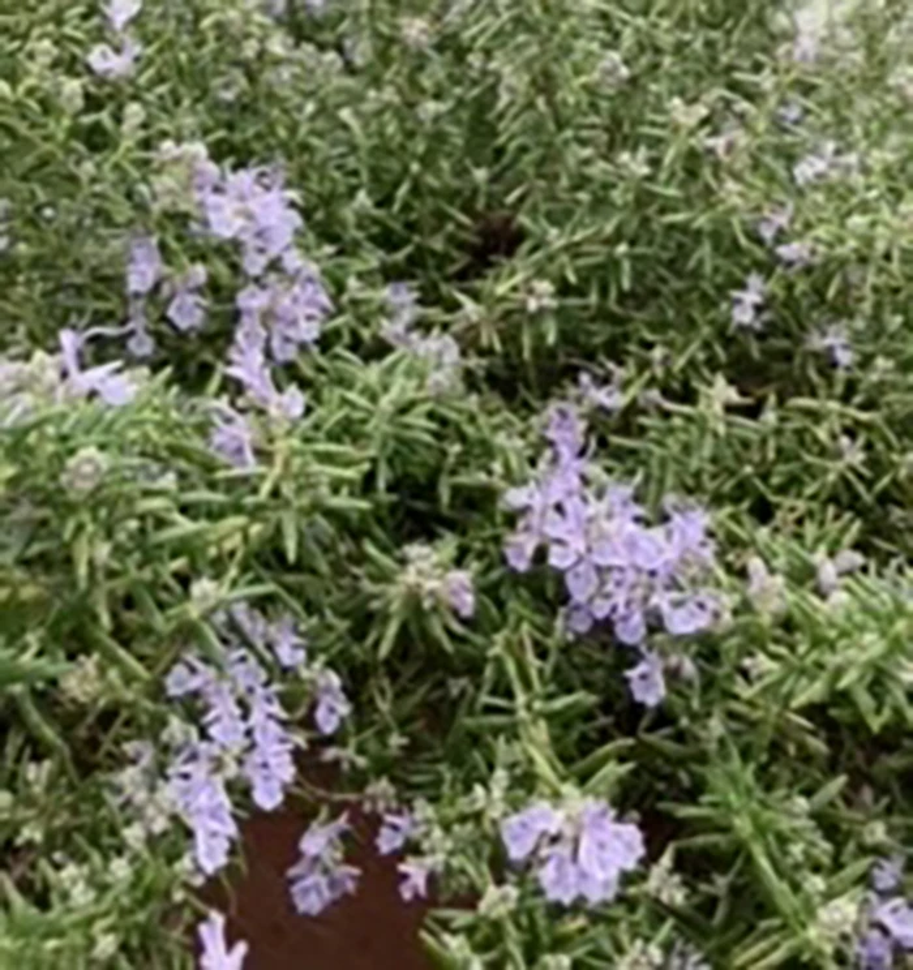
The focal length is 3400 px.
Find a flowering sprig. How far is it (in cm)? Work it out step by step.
Pixel: (612, 550)
Endpoints: (541, 467), (685, 634)
Apparent size = √((685 - 541)² + (634 - 467)²) = 221 px
True size ≈ 5.5 cm
Distance from the camera = focal length × true size / apparent size = 3400 × 5.5 / 221 = 84.6 cm
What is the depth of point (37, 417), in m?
0.763
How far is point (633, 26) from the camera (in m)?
0.963
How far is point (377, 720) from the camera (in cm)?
85.9
